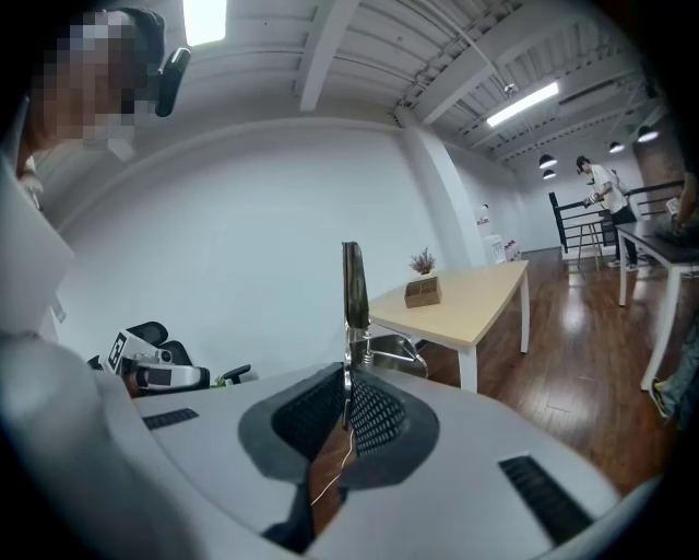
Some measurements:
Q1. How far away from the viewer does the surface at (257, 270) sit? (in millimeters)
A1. 989

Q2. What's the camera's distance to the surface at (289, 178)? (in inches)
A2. 42.1

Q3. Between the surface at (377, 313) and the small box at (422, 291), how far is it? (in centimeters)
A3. 28.7

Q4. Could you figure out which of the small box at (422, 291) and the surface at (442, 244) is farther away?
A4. surface at (442, 244)

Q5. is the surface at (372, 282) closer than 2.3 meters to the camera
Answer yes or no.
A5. Yes.

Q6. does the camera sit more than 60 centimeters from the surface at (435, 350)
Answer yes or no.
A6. Yes.

